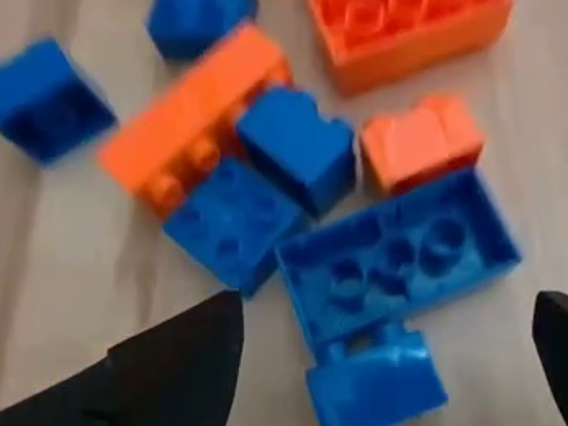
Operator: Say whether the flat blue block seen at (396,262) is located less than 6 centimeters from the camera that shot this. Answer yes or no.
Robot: no
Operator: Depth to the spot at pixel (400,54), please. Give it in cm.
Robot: approx. 17.7 centimeters
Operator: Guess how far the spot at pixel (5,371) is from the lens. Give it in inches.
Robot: approx. 7.2 inches
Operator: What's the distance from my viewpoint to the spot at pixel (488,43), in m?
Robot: approx. 0.185 meters
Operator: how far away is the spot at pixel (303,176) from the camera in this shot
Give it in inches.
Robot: approx. 6.0 inches
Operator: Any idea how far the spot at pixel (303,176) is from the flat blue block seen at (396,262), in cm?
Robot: approx. 3.7 centimeters
